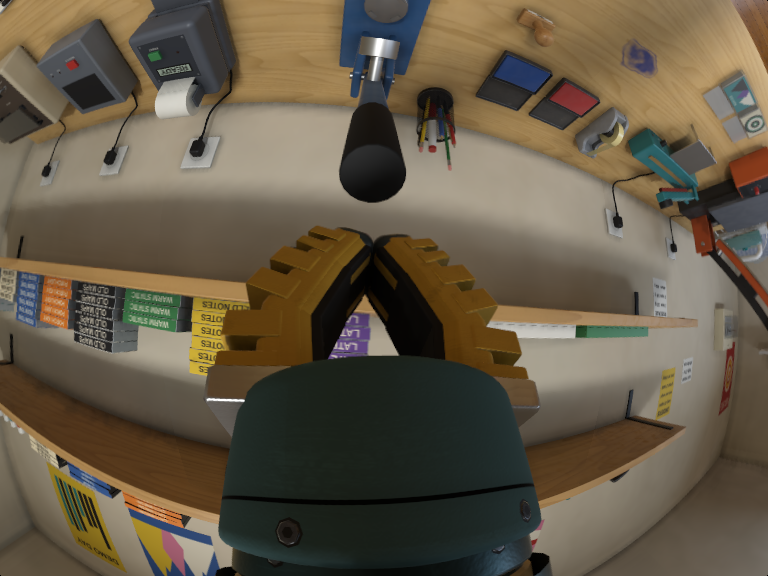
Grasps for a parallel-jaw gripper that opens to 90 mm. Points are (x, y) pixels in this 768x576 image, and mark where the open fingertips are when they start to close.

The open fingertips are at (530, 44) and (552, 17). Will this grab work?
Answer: Yes

